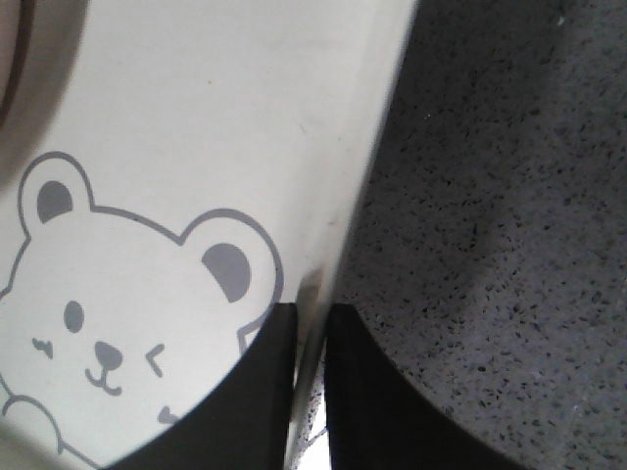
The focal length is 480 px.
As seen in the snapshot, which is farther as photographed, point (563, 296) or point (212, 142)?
point (563, 296)

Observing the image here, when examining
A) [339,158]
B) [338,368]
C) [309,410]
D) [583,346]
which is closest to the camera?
[338,368]

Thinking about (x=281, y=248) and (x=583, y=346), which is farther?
(x=583, y=346)

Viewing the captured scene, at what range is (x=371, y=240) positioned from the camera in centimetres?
21.4

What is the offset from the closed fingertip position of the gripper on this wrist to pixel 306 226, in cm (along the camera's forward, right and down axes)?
(1.7, -0.2, -2.8)

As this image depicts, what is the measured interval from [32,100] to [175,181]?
6.0 cm

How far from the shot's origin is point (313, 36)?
0.132 metres

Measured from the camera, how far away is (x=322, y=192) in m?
0.136

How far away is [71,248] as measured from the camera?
6.73 inches

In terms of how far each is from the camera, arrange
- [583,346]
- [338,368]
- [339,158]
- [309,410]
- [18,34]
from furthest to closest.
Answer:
[309,410] > [583,346] > [18,34] > [339,158] > [338,368]

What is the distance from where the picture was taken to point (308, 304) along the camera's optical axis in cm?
13.3

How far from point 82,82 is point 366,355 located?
0.422 ft

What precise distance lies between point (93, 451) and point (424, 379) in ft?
0.418

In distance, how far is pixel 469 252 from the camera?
198 mm

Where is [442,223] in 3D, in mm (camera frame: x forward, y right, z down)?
(203, 54, 2)

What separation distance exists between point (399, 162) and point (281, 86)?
0.088 metres

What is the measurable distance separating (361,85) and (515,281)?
108 mm

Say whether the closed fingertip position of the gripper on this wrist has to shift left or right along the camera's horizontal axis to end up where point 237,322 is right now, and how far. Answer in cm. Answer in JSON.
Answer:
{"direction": "left", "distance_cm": 2.3}

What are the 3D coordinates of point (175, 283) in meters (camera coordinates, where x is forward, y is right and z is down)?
(0.155, -0.044, 0.021)

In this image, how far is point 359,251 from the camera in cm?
21.6

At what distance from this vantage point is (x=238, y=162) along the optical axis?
14.7 centimetres

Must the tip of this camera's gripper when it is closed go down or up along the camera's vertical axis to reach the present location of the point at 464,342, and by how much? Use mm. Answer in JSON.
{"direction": "down", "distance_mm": 20}

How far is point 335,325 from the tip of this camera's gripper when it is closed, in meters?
0.020

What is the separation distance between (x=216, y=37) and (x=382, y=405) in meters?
0.111

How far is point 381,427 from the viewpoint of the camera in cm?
6.8

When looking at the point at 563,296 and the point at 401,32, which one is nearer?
the point at 401,32

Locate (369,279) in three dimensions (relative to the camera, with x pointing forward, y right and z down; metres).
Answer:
(0.213, 0.025, 0.027)
